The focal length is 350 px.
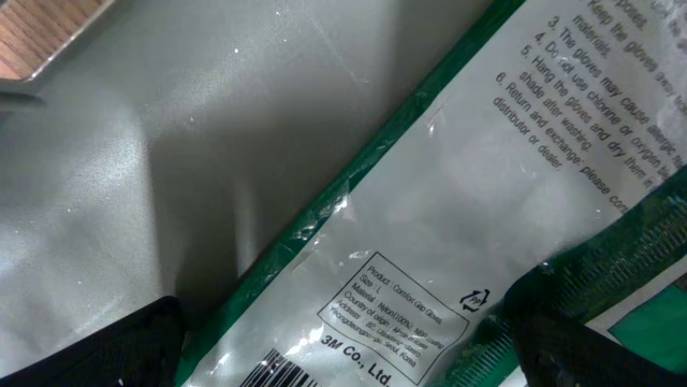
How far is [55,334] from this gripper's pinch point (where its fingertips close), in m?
0.082

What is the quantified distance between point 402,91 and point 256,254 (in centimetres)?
5.5

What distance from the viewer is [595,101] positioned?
8.2 cm

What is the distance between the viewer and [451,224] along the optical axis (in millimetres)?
88

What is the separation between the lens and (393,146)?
0.275 feet

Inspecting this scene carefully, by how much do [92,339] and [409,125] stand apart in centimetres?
8.0

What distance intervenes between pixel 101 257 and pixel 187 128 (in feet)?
0.142

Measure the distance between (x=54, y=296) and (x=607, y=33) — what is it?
0.508 feet

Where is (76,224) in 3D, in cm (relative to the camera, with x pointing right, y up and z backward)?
(-7.0, -0.8, -8.9)

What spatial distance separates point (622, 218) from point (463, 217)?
40 mm

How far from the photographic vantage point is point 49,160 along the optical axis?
3.23 inches

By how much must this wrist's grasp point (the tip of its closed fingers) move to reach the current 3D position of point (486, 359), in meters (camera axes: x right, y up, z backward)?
(0.040, -0.012, -0.001)

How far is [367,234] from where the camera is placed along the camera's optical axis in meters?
0.088

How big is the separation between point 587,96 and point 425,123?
39 mm

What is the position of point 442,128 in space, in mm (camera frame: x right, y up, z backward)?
(23, 16, -82)

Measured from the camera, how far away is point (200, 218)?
8.9 centimetres

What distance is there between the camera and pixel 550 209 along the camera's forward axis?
87 millimetres

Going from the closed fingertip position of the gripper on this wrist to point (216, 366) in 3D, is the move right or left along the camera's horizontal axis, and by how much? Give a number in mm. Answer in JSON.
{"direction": "left", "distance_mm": 35}

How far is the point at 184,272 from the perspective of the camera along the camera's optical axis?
0.307ft

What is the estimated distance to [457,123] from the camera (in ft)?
0.269

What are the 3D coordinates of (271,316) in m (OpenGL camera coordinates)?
(-0.020, -0.032, -0.092)
